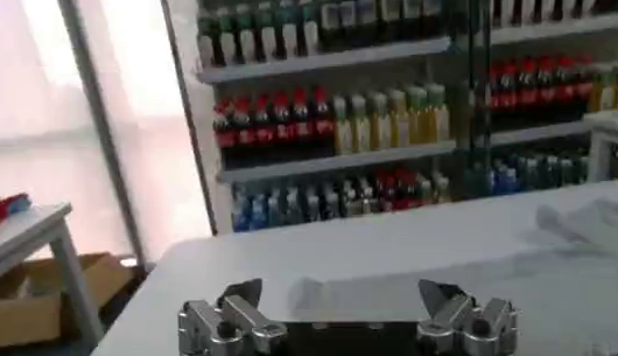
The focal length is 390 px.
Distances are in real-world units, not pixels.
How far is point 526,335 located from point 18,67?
2.347 metres

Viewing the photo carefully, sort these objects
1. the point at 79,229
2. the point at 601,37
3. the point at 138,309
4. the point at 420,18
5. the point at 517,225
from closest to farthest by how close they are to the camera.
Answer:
the point at 138,309, the point at 517,225, the point at 420,18, the point at 601,37, the point at 79,229

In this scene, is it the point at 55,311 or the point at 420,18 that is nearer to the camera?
the point at 420,18

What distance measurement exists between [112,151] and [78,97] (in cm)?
30.3

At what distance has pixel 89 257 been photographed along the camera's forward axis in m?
2.093

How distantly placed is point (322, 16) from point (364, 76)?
0.428m

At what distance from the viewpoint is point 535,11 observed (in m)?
1.374

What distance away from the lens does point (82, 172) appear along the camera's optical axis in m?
2.060

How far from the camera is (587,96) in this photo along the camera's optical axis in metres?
1.421

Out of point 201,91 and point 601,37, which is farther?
point 601,37

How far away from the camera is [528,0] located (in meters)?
1.340

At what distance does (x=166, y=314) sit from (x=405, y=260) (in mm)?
320

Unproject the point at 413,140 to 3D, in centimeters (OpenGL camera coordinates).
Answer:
(39.0, 13.9, -143.6)

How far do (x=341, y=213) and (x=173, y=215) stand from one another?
1.075 m

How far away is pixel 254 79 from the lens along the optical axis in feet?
5.457

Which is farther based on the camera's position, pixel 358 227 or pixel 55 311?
pixel 55 311

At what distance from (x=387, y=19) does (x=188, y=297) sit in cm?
118.3

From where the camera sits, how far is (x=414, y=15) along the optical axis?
1356mm

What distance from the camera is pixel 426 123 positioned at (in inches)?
55.82

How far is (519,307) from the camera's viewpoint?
0.396 metres

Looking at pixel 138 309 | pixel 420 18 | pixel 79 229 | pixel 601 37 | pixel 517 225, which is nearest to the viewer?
pixel 138 309

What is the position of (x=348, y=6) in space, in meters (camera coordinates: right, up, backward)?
(0.134, 0.584, -1.330)

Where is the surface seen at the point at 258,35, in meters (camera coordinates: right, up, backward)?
(-0.174, 0.490, -1.351)
